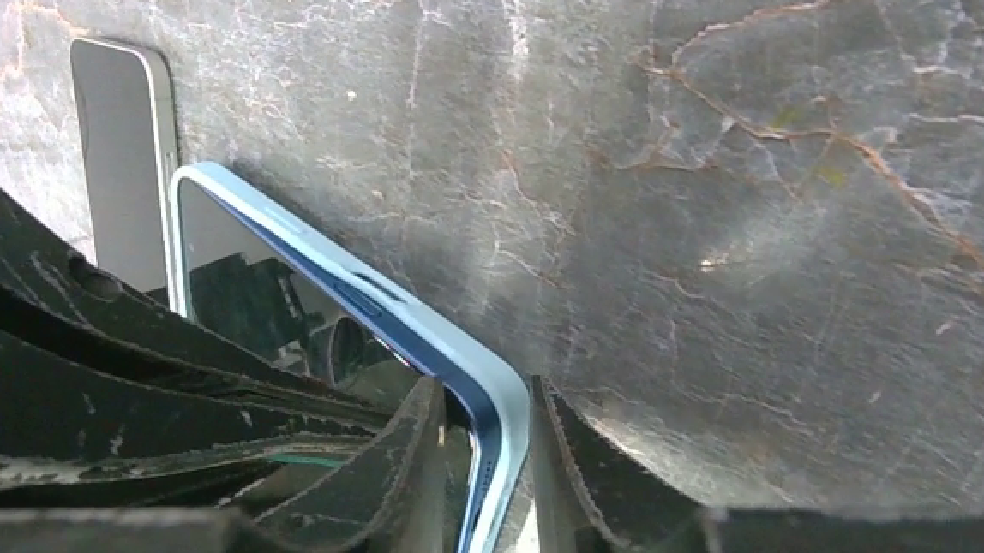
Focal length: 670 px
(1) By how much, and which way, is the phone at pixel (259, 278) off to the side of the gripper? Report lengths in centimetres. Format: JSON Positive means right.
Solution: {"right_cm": -7.2}
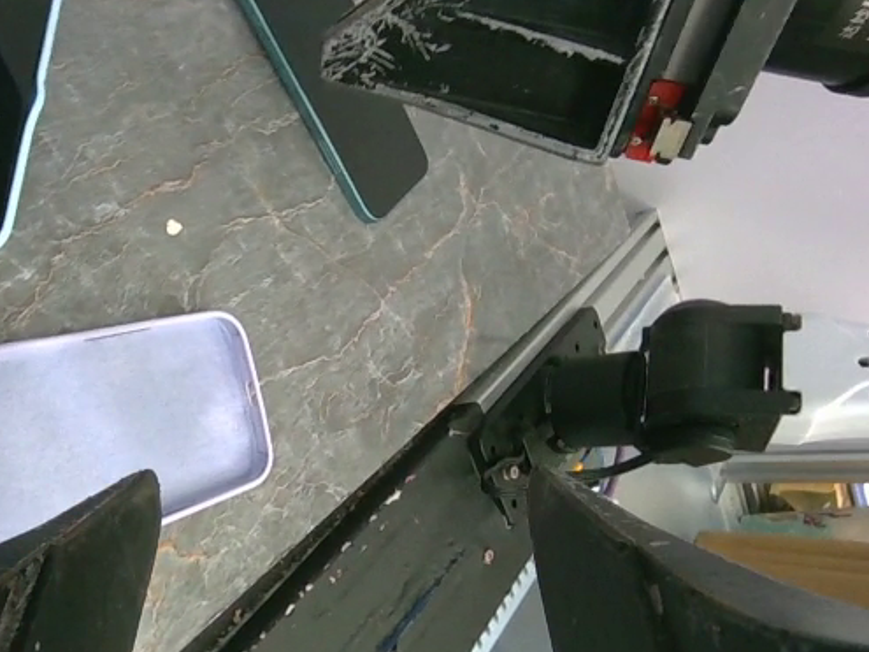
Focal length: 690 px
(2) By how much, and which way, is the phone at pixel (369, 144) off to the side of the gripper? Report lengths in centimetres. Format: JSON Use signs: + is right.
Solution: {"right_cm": 1.2}
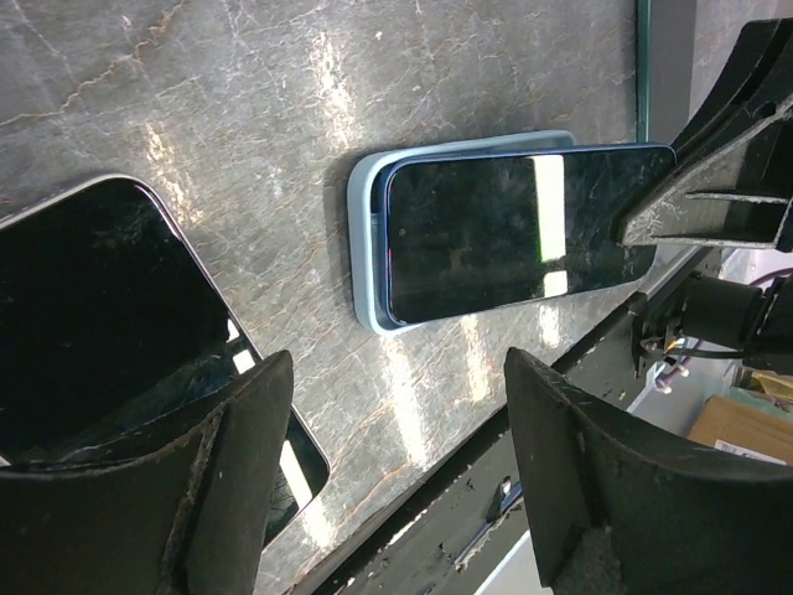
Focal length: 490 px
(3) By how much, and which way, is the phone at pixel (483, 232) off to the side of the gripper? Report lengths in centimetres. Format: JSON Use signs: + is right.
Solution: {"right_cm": 3.6}
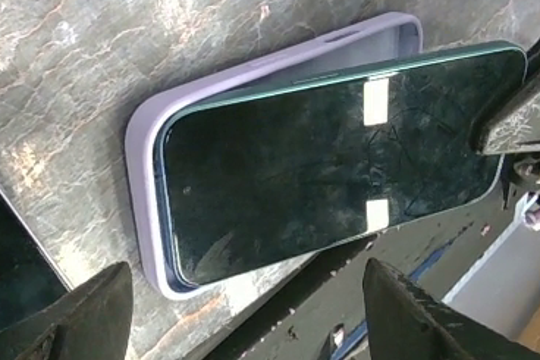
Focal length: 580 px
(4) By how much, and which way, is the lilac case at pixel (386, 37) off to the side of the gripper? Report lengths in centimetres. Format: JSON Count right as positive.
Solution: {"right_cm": 5.7}
